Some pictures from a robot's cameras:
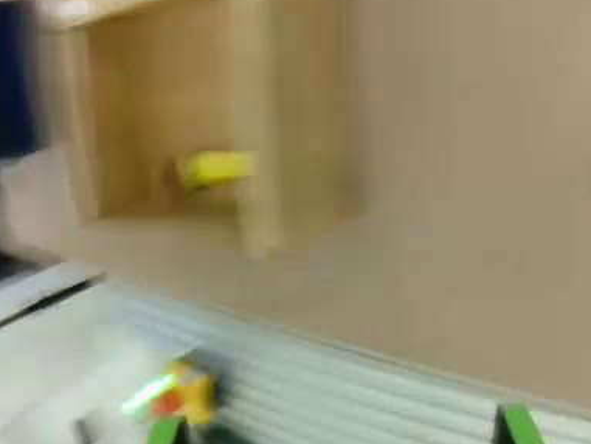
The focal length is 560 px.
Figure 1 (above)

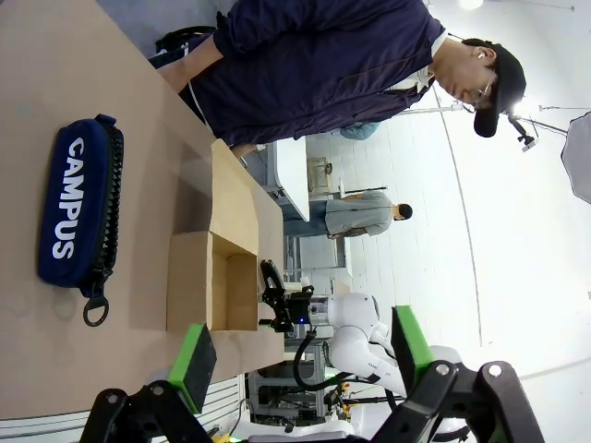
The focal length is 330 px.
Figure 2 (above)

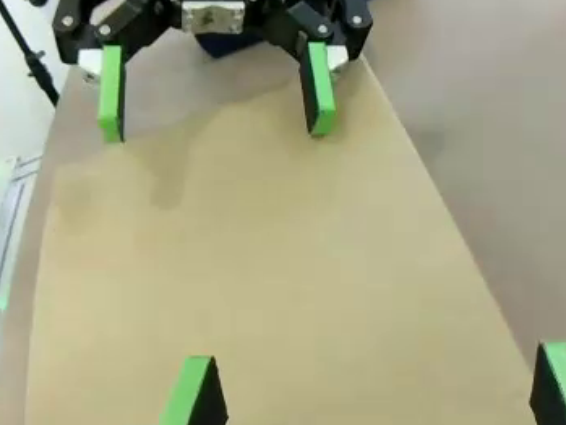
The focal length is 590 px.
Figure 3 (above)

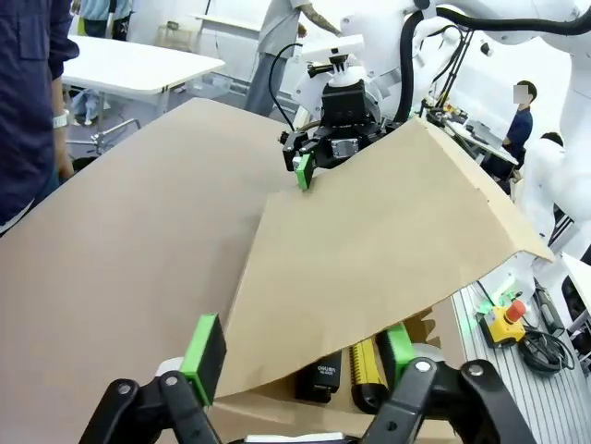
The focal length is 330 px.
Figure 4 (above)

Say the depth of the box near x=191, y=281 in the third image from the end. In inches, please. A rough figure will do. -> approx. 22 in
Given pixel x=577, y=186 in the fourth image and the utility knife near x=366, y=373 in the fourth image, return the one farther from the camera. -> pixel x=577, y=186 in the fourth image
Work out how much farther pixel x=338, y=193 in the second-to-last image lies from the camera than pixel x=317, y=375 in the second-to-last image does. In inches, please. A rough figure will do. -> approx. 2 in
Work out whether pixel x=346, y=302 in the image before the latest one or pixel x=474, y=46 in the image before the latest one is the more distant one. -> pixel x=474, y=46 in the image before the latest one
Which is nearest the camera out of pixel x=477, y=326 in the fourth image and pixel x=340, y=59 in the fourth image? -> pixel x=340, y=59 in the fourth image
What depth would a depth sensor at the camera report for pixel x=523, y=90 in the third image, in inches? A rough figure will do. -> approx. 14 in
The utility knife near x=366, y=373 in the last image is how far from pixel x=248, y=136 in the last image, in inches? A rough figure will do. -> approx. 21 in
